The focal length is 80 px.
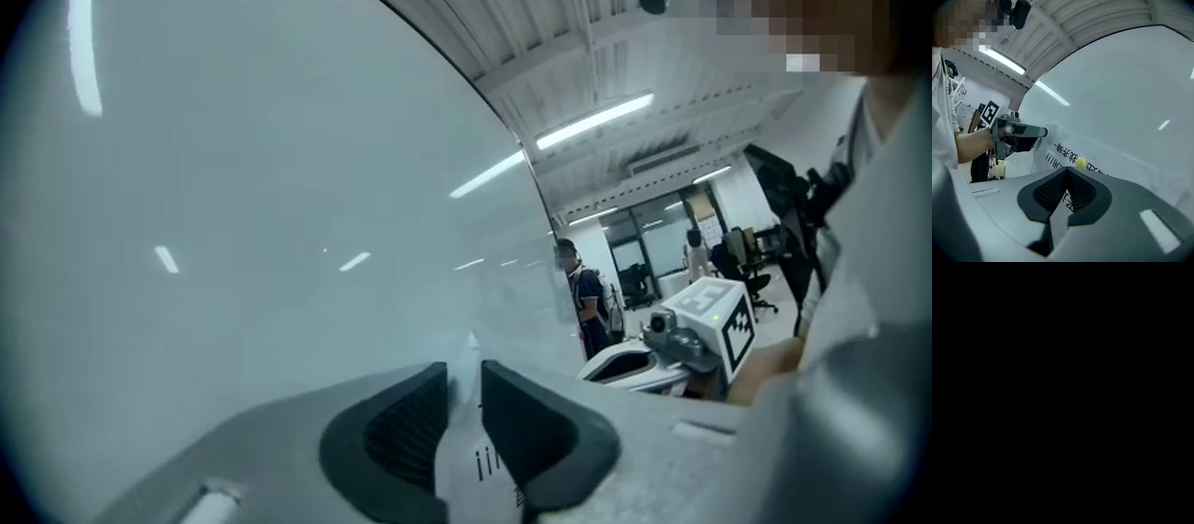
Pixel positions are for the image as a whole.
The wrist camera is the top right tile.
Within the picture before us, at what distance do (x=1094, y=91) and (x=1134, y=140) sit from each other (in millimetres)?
126

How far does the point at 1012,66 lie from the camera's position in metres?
1.060

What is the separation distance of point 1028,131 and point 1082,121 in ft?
0.468

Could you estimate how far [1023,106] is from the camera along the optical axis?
57.3 centimetres

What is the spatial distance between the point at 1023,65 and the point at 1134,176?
2370mm

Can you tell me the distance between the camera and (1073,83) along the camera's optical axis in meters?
0.212

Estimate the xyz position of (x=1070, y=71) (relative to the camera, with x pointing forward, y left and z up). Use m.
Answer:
(0.249, -0.027, 0.225)

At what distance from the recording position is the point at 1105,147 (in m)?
0.106

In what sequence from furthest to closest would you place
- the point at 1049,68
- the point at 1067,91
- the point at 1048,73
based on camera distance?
the point at 1049,68 > the point at 1048,73 > the point at 1067,91

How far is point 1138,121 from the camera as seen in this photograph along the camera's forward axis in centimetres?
8.1

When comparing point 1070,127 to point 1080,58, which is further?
point 1080,58

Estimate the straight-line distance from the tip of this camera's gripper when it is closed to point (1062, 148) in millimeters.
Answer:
59

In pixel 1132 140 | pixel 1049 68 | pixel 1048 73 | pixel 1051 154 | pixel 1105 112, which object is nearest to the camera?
pixel 1132 140

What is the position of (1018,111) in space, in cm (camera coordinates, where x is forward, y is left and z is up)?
(65.0, 40.6, 17.3)

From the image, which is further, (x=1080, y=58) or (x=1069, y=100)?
(x=1080, y=58)

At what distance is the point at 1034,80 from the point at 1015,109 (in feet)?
6.522

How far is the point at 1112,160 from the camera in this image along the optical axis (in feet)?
0.307

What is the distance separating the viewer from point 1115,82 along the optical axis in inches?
4.76

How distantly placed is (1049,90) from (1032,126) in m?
0.202

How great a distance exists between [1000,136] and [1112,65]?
13.91 inches

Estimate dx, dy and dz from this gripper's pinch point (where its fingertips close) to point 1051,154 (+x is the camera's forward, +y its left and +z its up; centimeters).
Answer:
(7.6, 3.0, -0.5)

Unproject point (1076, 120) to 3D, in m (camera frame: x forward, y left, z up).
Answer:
(0.163, -0.028, 0.023)

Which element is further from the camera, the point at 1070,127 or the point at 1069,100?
the point at 1069,100

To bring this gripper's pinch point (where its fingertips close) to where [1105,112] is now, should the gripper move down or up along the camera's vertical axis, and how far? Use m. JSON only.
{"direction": "up", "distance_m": 0.085}

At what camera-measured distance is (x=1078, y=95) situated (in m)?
0.183

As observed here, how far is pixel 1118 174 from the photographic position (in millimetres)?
82

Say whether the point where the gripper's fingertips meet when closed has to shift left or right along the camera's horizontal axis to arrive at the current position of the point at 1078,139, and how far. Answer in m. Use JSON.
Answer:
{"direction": "right", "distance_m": 0.029}
